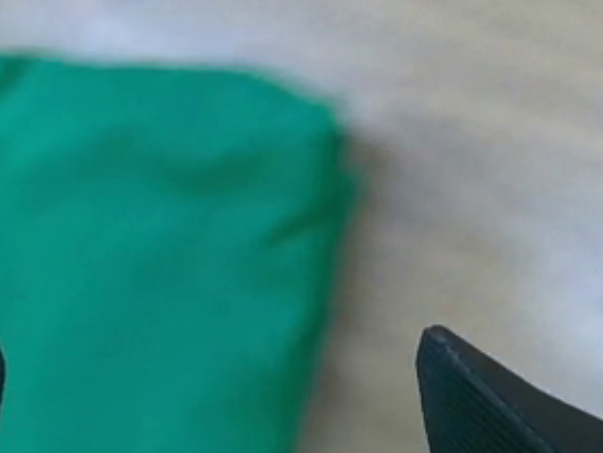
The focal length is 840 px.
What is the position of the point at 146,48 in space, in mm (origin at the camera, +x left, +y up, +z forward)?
(52, 60, 279)

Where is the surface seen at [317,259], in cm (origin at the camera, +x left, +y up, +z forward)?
(-0.4, -1.0, 25.5)

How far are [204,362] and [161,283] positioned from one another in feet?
0.093

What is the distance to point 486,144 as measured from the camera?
26.0cm

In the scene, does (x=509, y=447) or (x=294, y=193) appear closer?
(x=509, y=447)

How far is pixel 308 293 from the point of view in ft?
0.839

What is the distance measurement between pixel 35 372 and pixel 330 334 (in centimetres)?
9.6

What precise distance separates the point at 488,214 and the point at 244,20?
0.099 metres

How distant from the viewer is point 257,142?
260 mm

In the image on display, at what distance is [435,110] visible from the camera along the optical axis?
0.263m

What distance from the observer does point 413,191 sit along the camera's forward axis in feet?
0.865

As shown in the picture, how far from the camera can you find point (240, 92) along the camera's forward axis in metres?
0.262

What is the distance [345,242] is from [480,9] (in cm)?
8.2

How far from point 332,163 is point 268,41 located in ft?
0.160

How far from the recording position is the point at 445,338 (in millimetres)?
142

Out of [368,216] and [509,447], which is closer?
[509,447]

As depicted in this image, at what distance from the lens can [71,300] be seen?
10.52 inches

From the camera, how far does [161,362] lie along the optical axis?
0.860ft

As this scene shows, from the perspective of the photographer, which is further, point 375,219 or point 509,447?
point 375,219

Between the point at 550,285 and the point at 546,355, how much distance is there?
2.1 centimetres

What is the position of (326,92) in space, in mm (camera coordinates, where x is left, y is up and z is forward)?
(-7, 42, 269)
